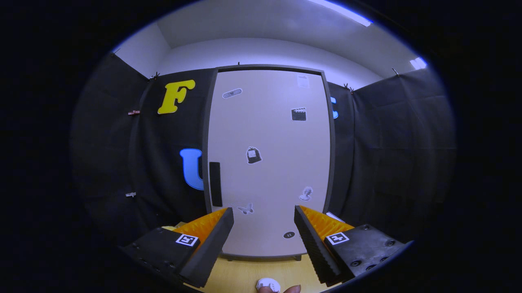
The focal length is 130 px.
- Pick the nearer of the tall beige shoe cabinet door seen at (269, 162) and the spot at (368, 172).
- The tall beige shoe cabinet door seen at (269, 162).
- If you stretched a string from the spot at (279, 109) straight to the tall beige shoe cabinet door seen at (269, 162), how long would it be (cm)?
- 18.2 centimeters.
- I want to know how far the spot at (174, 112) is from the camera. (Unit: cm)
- 76.3 centimeters.
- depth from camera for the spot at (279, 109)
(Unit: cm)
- 37.1 centimeters.
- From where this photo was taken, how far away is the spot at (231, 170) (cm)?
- 36.2 centimeters.
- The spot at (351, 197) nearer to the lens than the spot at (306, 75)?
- No.
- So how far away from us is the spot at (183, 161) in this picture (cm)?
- 77.6 centimeters.
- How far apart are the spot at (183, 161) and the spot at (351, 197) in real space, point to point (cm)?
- 136.1 centimeters.
